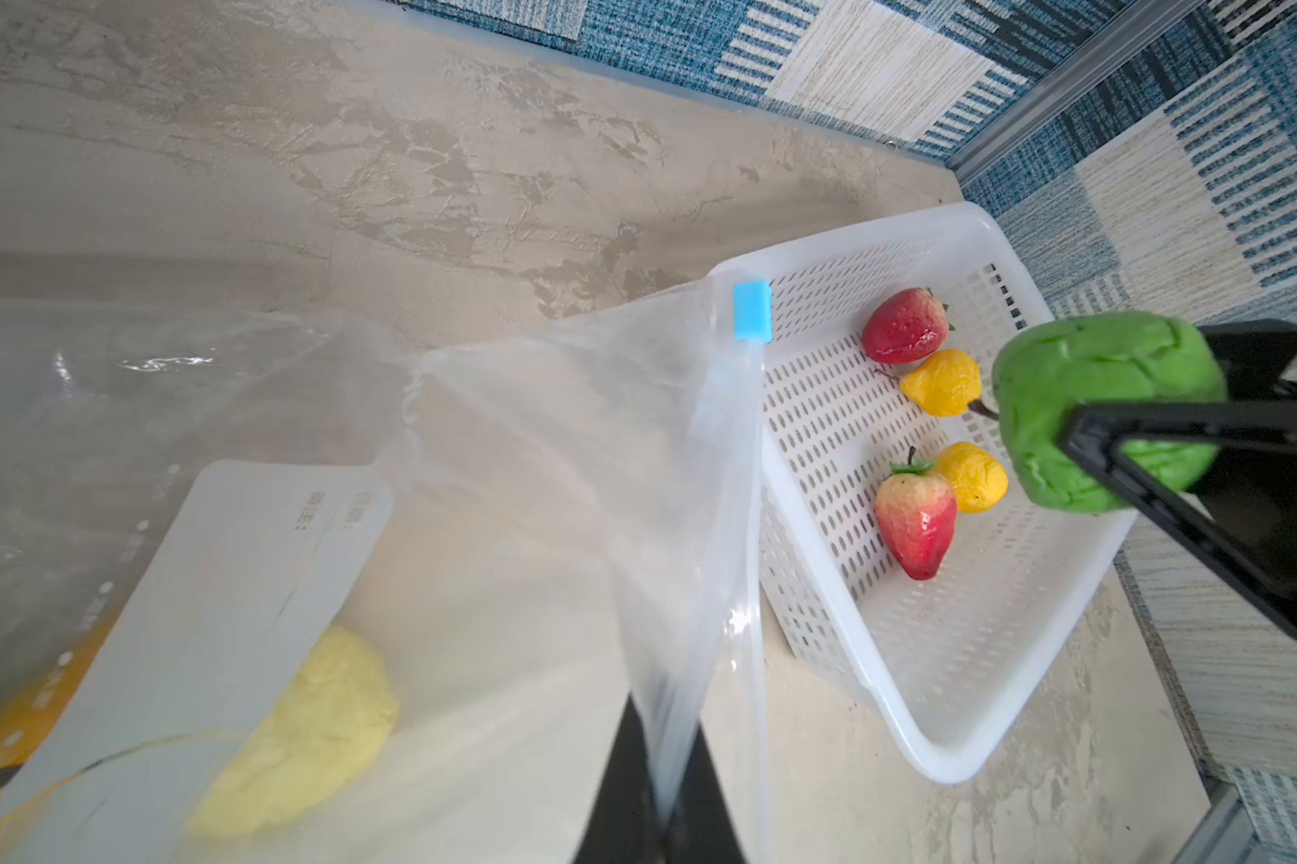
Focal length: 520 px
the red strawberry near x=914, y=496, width About 6.1 cm.
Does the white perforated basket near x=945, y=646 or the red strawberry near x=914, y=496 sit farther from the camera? The red strawberry.
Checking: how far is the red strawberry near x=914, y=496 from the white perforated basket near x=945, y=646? About 9.8 cm.
